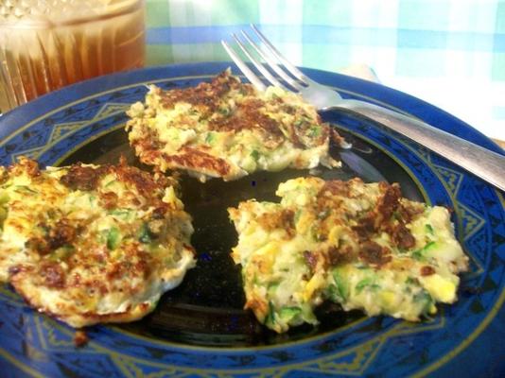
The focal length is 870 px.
Along its longest axis, the vegetable fritter at (345,252) measures 0.080m.
The depth of the fork tine at (272,63) is 0.412m.
